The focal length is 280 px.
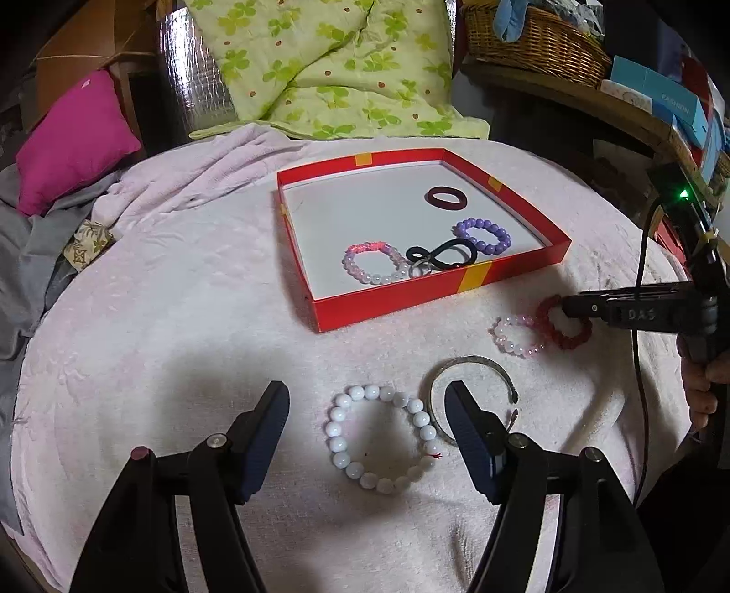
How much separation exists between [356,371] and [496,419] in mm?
107

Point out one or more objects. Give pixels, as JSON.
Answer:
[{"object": "magenta cushion", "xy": [73, 142]}, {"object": "white bead bracelet", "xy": [382, 438]}, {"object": "wicker basket", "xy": [534, 40]}, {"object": "black cable", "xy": [643, 252]}, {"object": "maroon ring", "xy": [445, 197]}, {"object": "green floral quilt", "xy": [336, 67]}]

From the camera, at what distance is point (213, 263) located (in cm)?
25.4

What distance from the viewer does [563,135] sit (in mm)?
660

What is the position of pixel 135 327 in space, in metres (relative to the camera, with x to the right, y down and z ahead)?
(-0.223, 0.014, 0.204)

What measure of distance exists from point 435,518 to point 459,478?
27 mm

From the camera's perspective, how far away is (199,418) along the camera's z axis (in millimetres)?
152

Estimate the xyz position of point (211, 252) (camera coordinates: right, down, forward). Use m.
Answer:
(-0.167, -0.066, 0.268)

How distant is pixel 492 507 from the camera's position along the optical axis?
0.385 feet

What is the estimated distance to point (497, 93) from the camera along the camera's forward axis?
773 mm

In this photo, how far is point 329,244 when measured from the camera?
258 mm

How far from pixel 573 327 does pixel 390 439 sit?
0.179 m

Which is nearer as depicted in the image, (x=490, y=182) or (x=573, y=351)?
(x=573, y=351)

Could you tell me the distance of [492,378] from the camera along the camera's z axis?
0.169 m

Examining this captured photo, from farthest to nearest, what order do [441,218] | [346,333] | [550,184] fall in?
1. [550,184]
2. [441,218]
3. [346,333]

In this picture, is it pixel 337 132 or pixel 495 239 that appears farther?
pixel 337 132

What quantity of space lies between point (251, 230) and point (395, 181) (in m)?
0.197

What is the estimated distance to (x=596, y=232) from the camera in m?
0.308
